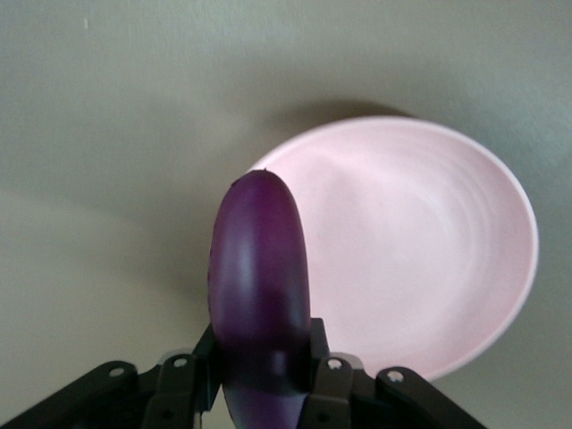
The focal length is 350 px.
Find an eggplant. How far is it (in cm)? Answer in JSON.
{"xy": [259, 292], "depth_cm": 11.3}
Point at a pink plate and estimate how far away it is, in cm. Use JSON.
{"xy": [420, 223], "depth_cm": 21.9}
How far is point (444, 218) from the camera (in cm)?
21.7
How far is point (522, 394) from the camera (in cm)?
28.6
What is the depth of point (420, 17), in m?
0.176
